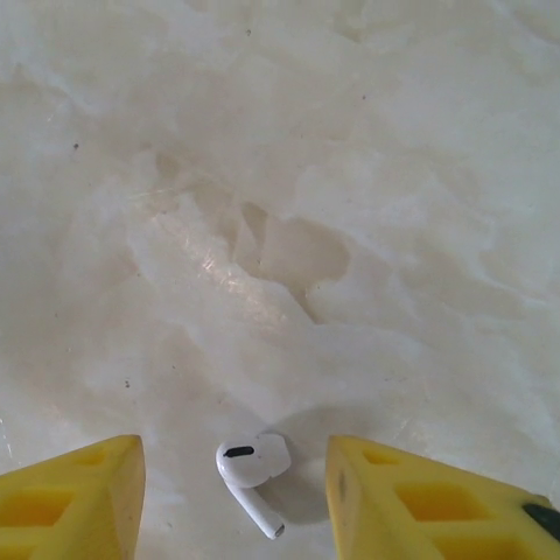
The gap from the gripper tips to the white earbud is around 5.2 cm.
